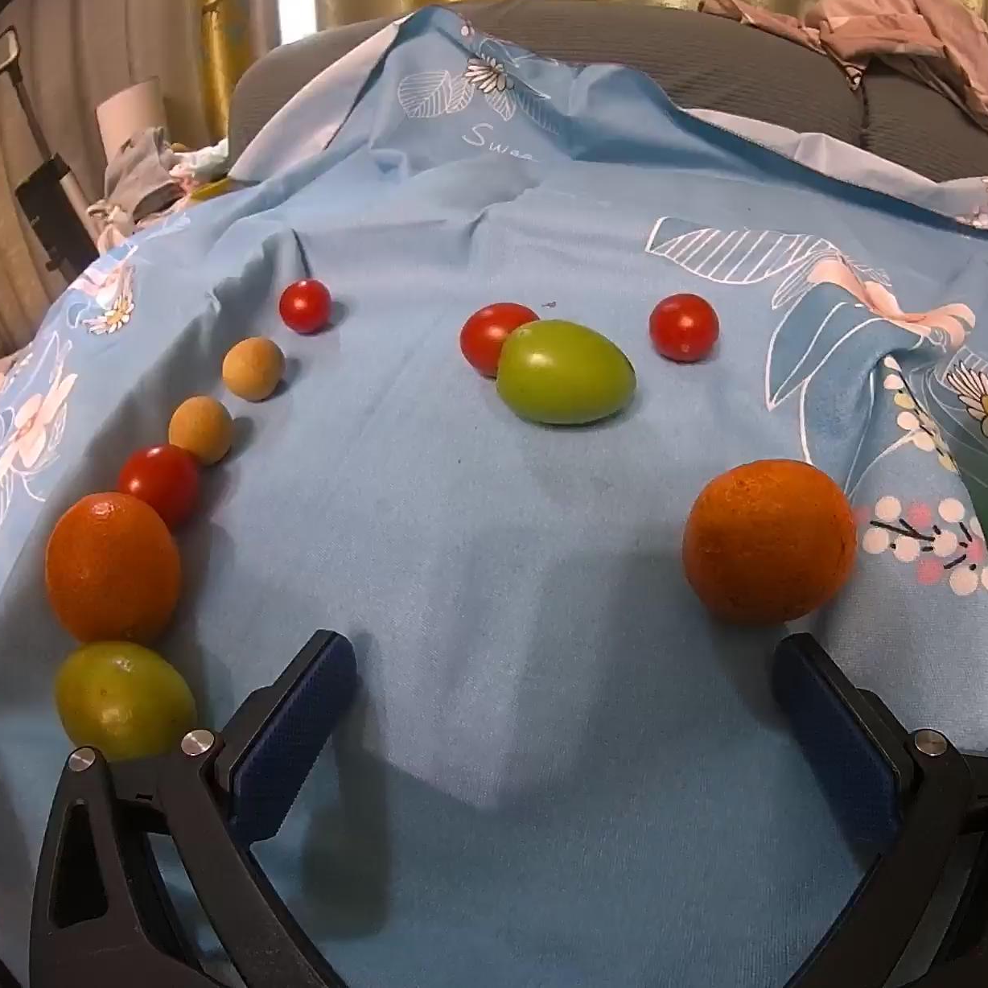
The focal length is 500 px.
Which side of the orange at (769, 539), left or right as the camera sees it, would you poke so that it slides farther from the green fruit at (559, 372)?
left

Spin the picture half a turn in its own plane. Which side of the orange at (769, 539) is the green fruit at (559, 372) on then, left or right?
right

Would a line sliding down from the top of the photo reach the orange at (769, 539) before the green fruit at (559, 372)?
no

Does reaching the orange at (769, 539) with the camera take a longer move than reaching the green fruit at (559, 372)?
no

